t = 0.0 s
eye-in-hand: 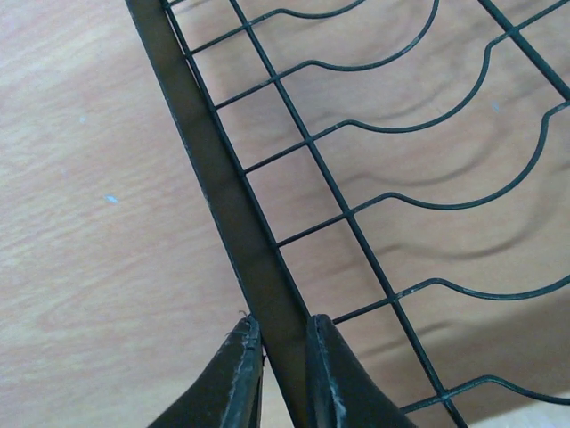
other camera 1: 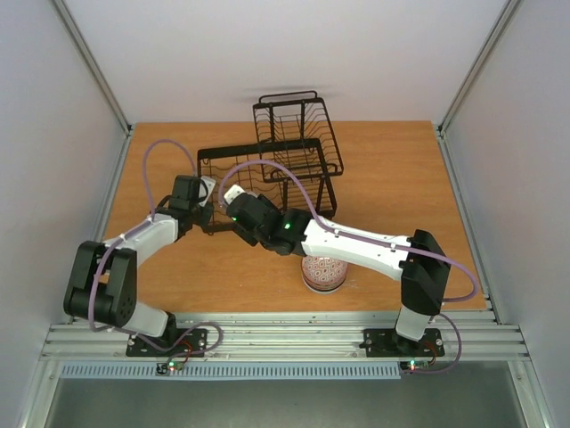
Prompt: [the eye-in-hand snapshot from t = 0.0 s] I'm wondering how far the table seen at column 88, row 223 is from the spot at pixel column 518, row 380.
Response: I get 8.7 in.

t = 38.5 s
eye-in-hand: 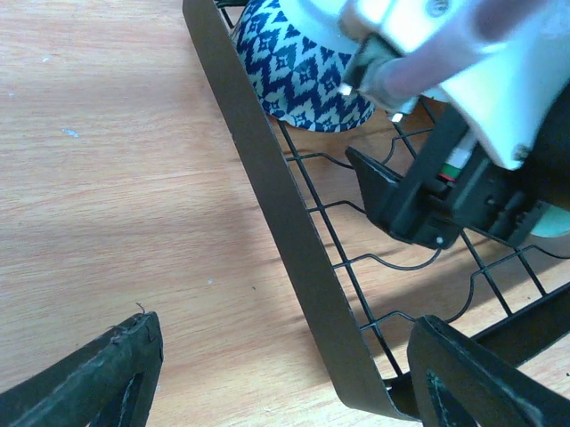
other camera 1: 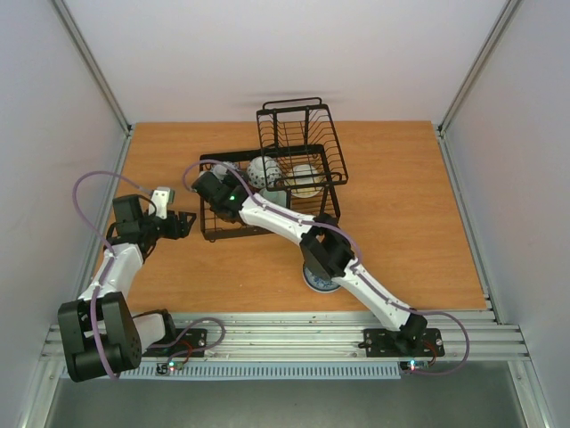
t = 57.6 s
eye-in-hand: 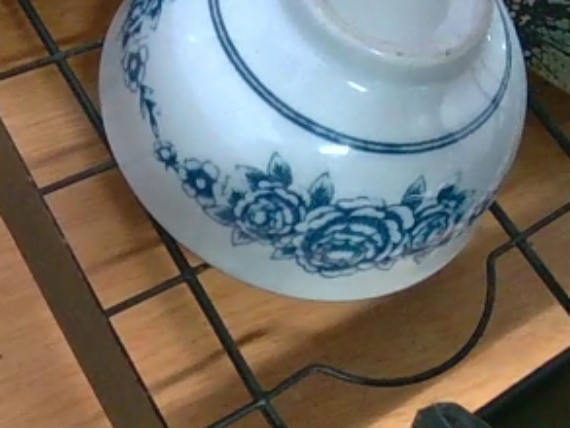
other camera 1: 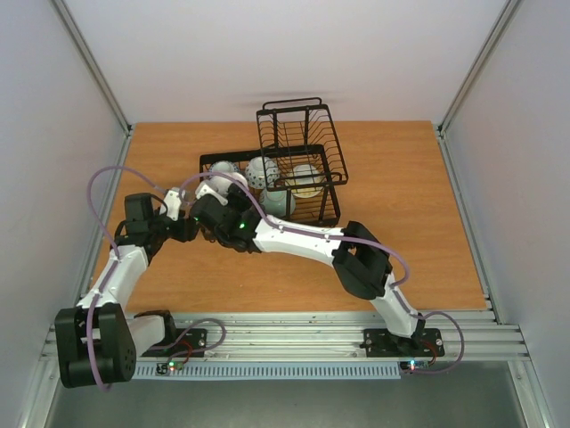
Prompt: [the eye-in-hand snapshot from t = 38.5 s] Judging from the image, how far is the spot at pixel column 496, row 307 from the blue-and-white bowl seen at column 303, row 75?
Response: They're about 8.1 in apart.

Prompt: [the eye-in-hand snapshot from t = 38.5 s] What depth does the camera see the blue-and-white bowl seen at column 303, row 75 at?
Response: About 7.9 in.

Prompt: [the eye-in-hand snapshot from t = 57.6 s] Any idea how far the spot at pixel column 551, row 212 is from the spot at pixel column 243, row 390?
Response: 4.8 in or so.

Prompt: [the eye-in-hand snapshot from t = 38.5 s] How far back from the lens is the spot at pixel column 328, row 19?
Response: Depth: 7.7 in.

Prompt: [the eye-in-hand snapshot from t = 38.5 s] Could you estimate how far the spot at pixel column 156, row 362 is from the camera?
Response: Maybe 3.6 in.

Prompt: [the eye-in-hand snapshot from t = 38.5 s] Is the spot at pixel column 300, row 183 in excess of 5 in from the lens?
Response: yep

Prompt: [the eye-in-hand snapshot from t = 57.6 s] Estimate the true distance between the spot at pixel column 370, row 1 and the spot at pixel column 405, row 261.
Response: About 2.5 in, straight-line.

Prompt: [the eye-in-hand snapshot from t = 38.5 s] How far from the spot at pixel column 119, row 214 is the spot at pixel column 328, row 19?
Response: approx 6.3 in

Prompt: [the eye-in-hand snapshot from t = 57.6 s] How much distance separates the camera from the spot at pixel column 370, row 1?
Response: That's 6.6 in.

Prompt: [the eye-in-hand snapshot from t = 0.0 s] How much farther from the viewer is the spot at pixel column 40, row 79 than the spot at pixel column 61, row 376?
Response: 2.0 in farther.

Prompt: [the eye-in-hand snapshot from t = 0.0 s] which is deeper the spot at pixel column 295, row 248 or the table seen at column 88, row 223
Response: The table seen at column 88, row 223 is farther.

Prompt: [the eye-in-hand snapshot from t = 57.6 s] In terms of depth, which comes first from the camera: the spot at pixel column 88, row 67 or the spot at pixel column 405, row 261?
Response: Going with the spot at pixel column 405, row 261.

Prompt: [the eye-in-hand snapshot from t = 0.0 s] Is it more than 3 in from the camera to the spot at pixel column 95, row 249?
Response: yep

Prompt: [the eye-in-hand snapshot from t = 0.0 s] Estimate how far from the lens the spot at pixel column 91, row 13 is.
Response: 9.2 in.

